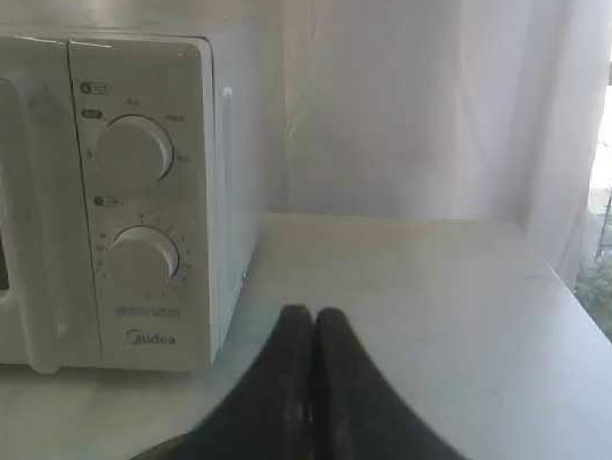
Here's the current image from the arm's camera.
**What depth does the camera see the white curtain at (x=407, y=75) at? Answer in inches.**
30.8 in.

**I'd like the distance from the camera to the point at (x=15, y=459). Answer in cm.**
39.4 cm.

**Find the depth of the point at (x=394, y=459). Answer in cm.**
6.8 cm.

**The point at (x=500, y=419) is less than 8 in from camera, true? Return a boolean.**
False

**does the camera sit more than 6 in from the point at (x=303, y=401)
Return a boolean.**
False

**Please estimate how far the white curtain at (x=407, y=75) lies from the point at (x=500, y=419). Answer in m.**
0.499 m.

